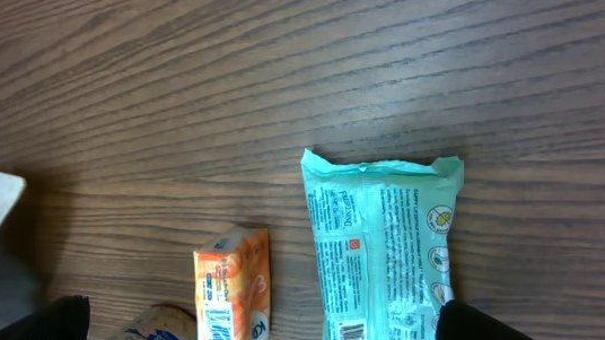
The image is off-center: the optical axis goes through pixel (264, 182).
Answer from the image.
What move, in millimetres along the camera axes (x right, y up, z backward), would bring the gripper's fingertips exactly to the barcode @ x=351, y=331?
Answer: 47, -46, -102
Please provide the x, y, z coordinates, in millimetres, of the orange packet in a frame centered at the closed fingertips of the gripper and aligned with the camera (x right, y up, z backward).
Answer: -15, -3, -92
